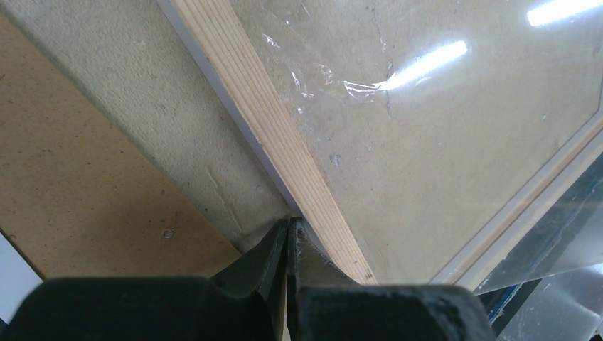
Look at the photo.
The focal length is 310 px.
Prompt: In this picture, how far from the camera is point column 355, row 96?
Response: Roughly 15.0 cm.

Prompt: Say the depth of point column 325, row 109.
Response: Roughly 14.4 cm.

Prompt: For my depth test, please say which of point column 488, row 293 and point column 469, row 33 is the farther object.
Response: Point column 488, row 293.

Prompt: Report the depth value at point column 156, row 187.
Response: Roughly 11.4 cm.

